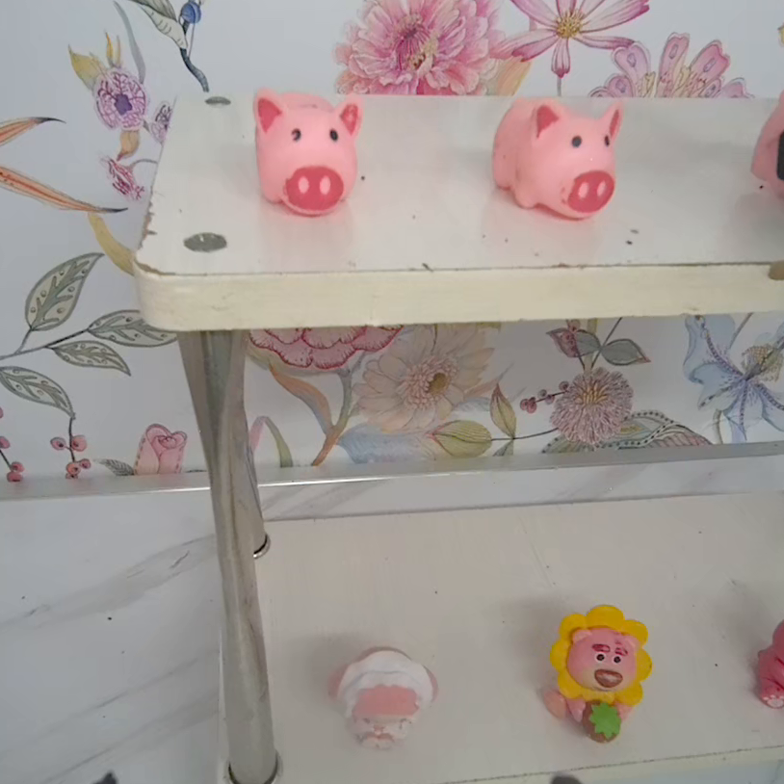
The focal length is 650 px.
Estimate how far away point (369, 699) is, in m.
0.341
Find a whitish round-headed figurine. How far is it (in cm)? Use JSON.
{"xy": [380, 687], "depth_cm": 33.9}
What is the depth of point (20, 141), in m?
0.473
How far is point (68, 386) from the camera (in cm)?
59.5
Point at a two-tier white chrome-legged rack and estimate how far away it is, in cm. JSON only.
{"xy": [457, 587], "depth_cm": 45.9}
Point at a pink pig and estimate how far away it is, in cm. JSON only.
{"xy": [303, 129], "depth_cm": 18.8}
